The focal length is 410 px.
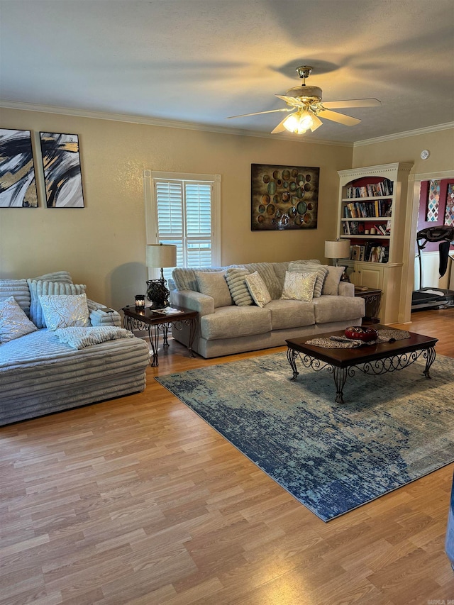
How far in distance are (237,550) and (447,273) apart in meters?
7.62

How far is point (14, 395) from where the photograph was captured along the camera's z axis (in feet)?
9.95

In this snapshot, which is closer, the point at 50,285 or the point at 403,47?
the point at 403,47

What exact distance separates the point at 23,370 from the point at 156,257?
191 centimetres

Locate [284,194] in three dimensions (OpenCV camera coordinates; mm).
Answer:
(830, -1566, 5949)

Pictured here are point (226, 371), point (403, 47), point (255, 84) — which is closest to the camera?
point (403, 47)

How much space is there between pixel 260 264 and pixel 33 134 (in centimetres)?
306

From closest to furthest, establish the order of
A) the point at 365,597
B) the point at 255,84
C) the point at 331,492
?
the point at 365,597, the point at 331,492, the point at 255,84

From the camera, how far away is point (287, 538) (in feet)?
6.49

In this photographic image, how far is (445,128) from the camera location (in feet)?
16.9

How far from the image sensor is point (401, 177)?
18.4ft

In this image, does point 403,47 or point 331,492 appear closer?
point 331,492

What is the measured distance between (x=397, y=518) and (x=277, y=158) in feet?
15.9

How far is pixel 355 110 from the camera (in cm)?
447

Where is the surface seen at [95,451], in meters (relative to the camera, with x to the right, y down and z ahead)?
(-0.88, 0.99, 2.73)

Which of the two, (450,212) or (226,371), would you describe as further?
(450,212)

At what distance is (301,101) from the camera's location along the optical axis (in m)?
3.26

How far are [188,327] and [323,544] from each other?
310 cm

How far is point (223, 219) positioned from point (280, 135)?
1451mm

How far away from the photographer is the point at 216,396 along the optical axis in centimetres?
358

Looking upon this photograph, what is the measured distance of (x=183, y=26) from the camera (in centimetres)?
246

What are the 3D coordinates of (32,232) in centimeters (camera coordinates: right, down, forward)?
(-207, -74, 436)

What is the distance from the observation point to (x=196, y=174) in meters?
5.20
